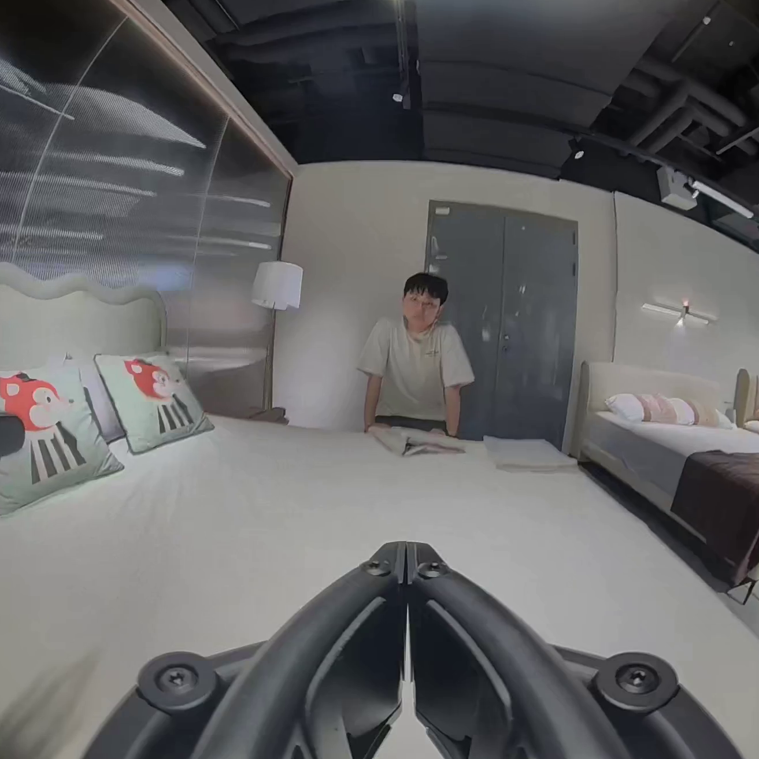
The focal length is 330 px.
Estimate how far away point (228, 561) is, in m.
0.450
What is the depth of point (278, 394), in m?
2.856
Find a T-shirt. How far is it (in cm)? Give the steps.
Location: (417, 366)
Edges: (358, 364), (473, 374)
Span in the image = sqrt((473 - 358)**2 + (374 - 364)**2) = 115 px
Physical span ~ 54.6 cm
Distance from the camera = focal length * physical span / span in the image = 330 * 54.6 / 115 = 156.7 cm
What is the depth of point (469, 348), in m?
2.830
